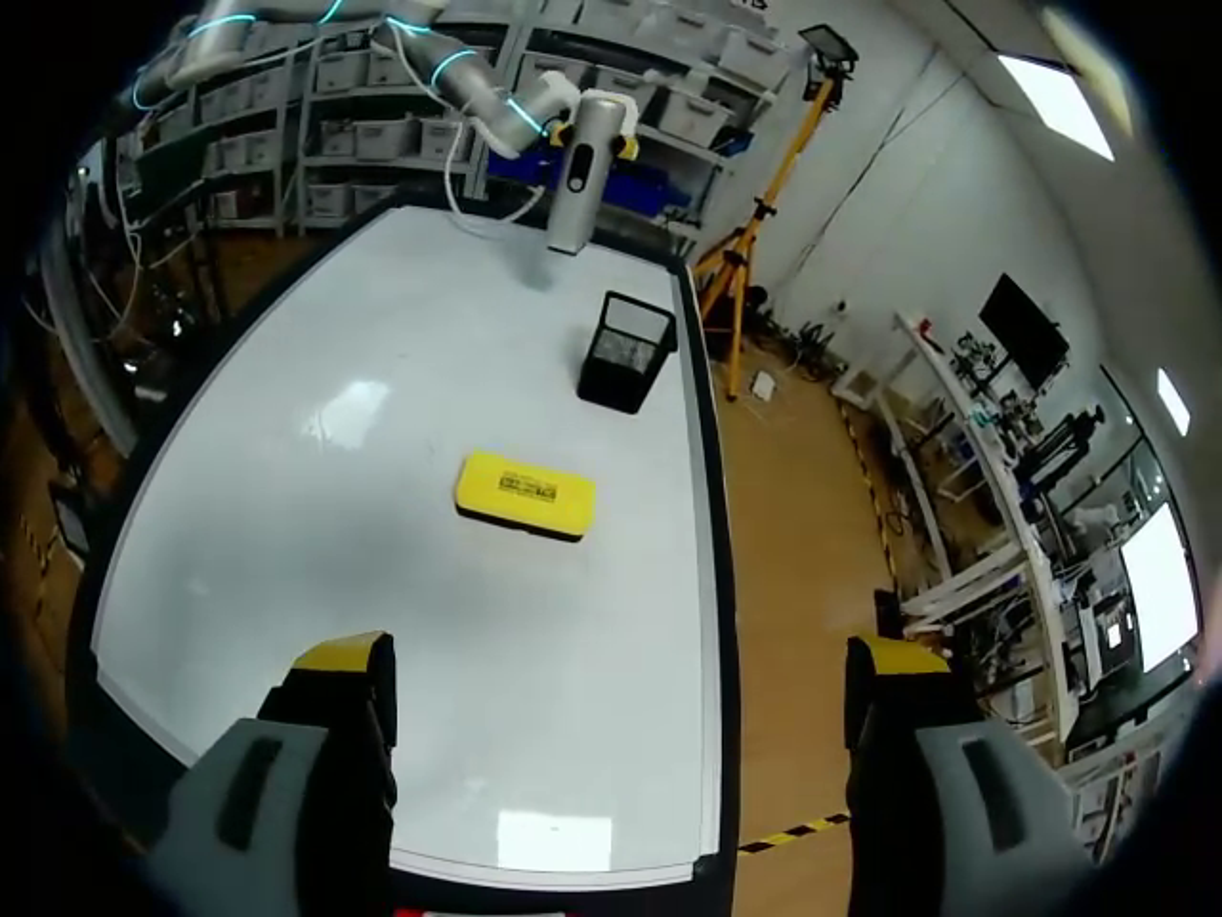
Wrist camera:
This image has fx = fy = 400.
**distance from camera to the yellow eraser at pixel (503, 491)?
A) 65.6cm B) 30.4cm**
B

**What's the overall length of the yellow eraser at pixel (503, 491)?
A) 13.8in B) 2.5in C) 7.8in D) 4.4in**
D

